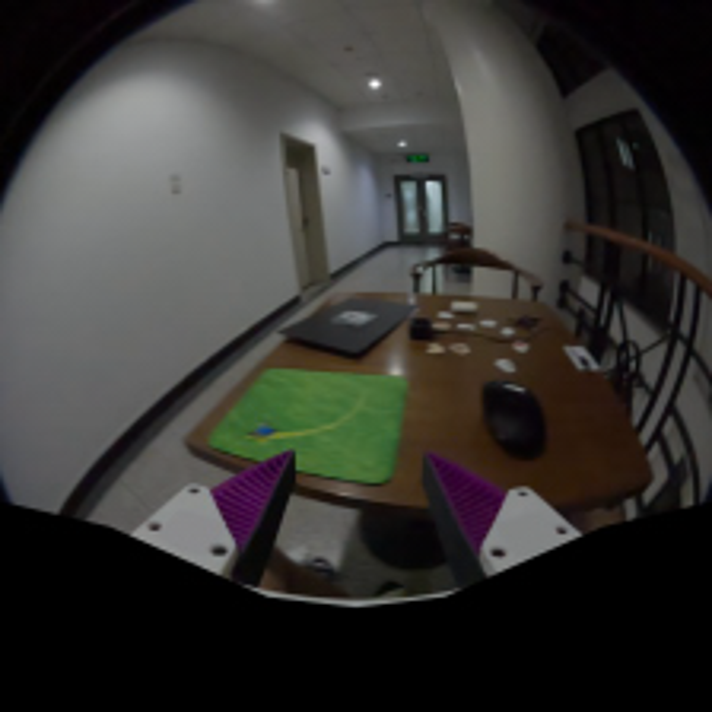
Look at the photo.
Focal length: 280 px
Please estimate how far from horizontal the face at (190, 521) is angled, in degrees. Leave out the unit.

26

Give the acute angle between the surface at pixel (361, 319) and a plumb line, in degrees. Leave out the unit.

87

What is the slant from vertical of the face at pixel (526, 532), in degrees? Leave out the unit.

65

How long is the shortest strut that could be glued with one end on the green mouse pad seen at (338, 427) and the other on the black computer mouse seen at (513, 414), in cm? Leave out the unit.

10.4

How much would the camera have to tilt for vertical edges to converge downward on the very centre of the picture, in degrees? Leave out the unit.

61

